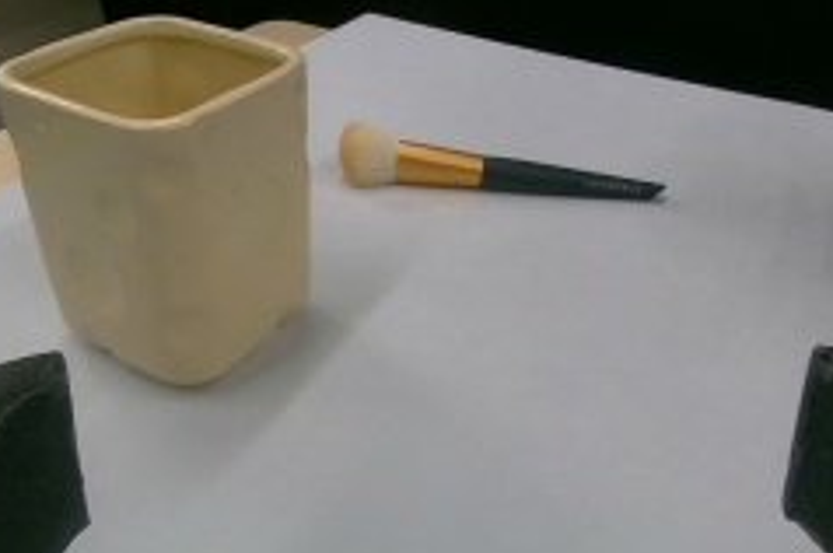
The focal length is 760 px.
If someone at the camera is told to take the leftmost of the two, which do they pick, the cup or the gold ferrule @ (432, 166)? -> The cup
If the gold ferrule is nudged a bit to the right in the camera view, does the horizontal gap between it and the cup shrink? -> No
